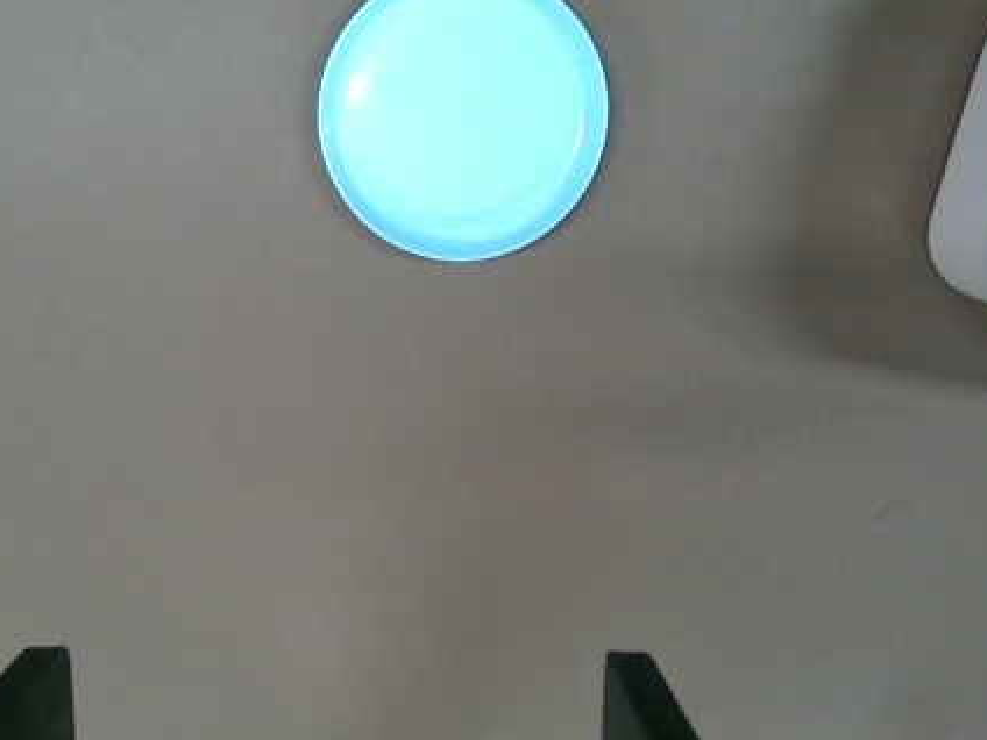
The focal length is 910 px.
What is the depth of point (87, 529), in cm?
67.8
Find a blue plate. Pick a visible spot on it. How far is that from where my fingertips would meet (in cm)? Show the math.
Where the fingertips would meet: at (337, 702), depth ≈ 16.4 cm
Blue plate: at (466, 89), depth ≈ 58.6 cm
Ahead = object depth - fingertip depth = 58.6 - 16.4 = 42.2 cm
Right of the fingertips ≈ 5.8 cm
Down from the fingertips ≈ -23.9 cm
Straight-line distance = √(ahead² + right² + down²) = √(42.2² + 5.8² + (-23.9)²) = 48.8 cm
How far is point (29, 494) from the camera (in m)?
0.673
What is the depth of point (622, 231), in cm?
60.8
